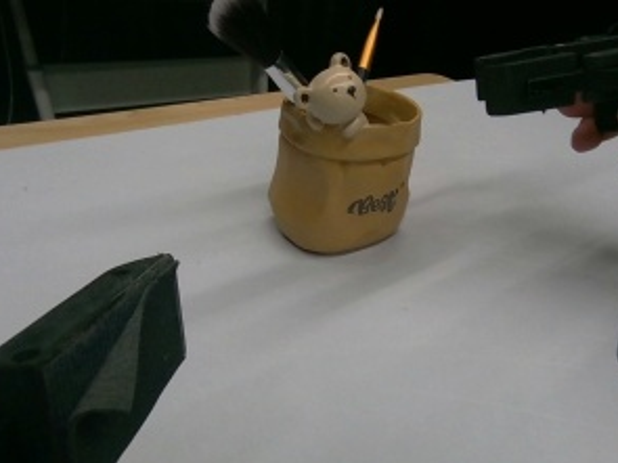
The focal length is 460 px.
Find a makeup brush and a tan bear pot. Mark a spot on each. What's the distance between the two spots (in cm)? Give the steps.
Makeup brush: pixel (237, 24), depth ≈ 20.2 cm
Tan bear pot: pixel (340, 183), depth ≈ 23.7 cm
Difference across the image ≈ 8.0 cm
Depth difference = 23.7 - 20.2 = 3.5 cm
Total distance = √(difference across the image² + depth difference²) = √(8.0² + 3.5²) = 8.7 cm
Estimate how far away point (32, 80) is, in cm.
131.9
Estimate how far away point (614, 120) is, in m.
0.246
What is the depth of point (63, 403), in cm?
6.1
